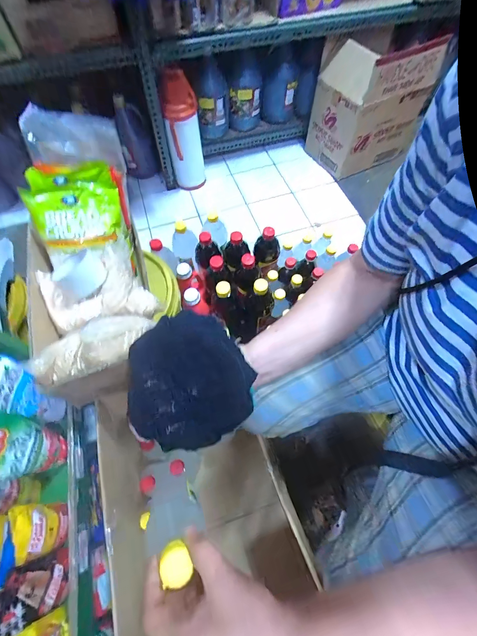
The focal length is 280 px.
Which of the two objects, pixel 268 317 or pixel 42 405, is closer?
pixel 42 405

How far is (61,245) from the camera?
1.738 ft

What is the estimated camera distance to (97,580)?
0.579 meters

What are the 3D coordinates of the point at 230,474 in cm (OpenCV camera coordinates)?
(-2.0, 40.6, 73.6)

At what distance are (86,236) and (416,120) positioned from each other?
51.76 inches

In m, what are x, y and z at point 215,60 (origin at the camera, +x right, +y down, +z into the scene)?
(-0.074, -0.825, 0.912)

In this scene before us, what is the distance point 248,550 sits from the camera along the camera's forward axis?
63.7cm

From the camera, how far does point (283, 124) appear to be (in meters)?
1.255

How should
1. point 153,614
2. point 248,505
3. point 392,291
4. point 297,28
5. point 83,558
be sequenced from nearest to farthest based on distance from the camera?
point 153,614 → point 392,291 → point 83,558 → point 248,505 → point 297,28

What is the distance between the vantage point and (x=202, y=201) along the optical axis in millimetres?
1233

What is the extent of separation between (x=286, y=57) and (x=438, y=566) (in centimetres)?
143.6

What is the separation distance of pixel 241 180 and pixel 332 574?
1316mm

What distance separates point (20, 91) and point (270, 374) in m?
1.120

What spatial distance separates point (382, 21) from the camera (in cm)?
92.2

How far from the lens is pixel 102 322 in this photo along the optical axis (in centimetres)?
45.3

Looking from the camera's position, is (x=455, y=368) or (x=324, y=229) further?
(x=324, y=229)

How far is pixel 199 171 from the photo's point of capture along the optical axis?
1.297 metres

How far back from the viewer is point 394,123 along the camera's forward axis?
3.559ft

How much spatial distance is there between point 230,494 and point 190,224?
0.951m

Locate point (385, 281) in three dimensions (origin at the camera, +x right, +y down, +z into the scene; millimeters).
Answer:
(189, -46, 364)

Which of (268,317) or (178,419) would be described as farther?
(268,317)

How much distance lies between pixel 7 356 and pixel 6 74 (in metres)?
0.850

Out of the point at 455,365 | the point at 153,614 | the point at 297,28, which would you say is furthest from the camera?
the point at 297,28
